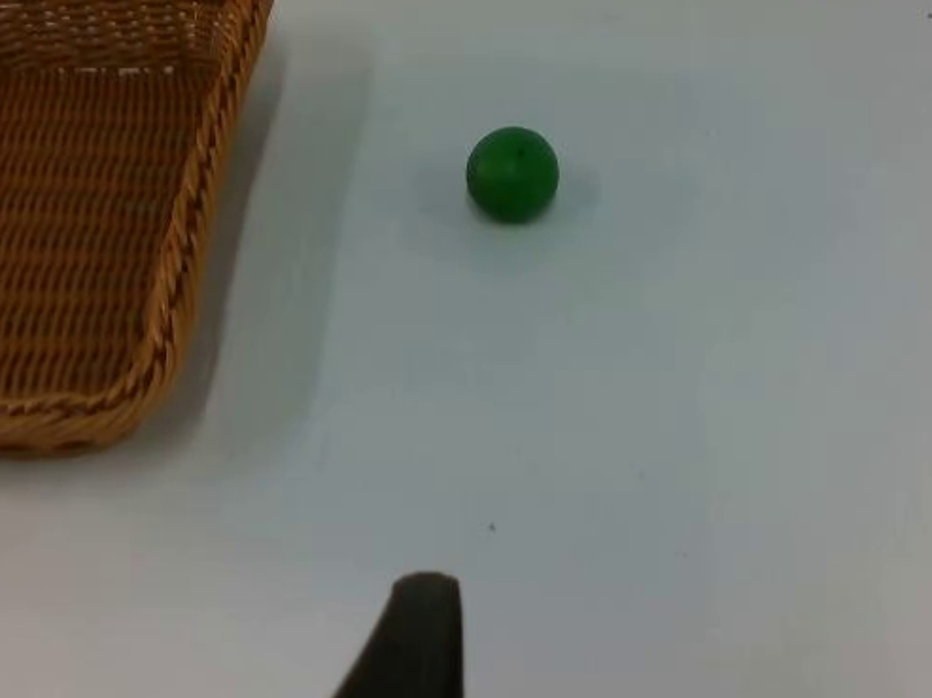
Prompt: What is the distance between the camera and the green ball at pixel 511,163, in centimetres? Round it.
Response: 53 centimetres.

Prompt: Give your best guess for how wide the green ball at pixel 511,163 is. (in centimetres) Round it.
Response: 4 centimetres.

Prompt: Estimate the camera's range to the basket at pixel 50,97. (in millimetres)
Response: 605 millimetres.

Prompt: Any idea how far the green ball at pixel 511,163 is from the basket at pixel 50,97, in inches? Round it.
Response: 10 inches.

